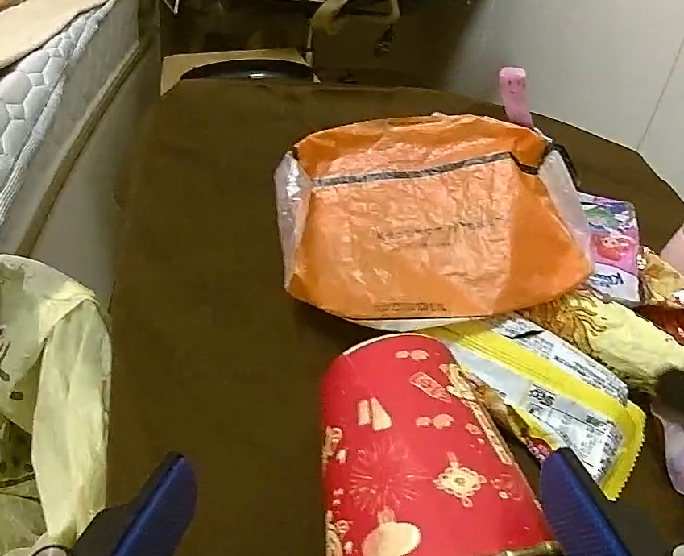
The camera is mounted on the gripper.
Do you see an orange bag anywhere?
yes
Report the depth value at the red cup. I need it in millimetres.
112 millimeters
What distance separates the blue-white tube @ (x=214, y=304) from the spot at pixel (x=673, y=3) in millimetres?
not in frame
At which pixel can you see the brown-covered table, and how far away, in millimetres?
(x=226, y=333), 211 millimeters
